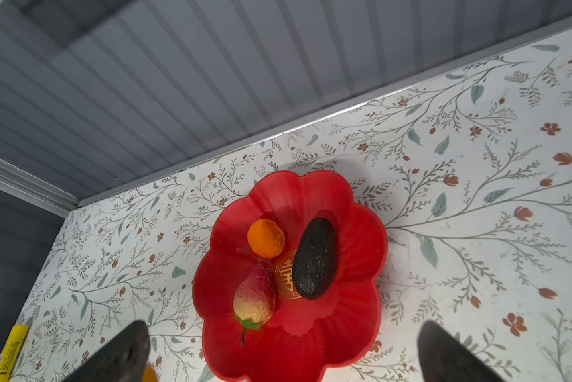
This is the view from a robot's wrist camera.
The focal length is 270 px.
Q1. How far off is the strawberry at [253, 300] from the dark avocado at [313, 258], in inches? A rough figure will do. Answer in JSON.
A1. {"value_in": 3}

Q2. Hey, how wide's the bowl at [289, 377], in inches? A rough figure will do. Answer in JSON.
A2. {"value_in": 10}

